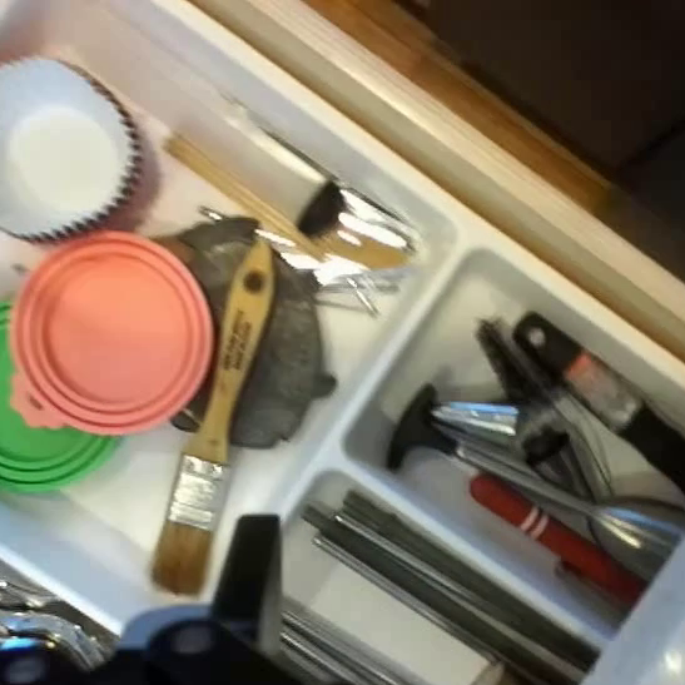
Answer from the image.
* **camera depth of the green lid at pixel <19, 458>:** 43.5 centimeters
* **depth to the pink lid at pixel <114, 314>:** 42.4 centimeters
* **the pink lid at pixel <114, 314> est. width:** 9.1 centimeters
